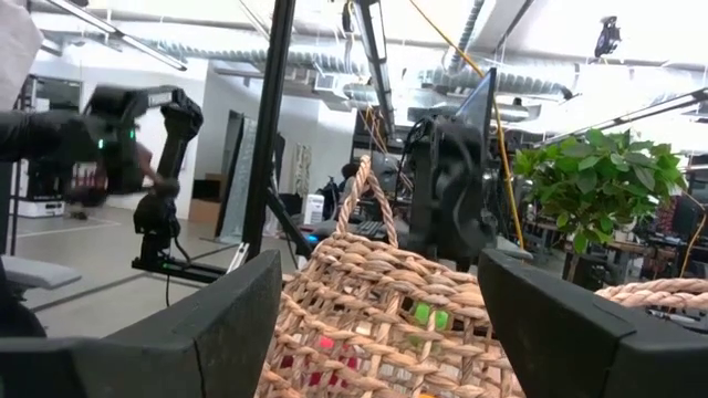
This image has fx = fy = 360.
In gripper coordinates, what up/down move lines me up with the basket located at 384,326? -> Down by 8.9 centimeters
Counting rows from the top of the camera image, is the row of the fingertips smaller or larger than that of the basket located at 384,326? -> Smaller
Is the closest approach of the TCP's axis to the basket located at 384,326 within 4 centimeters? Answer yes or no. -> No
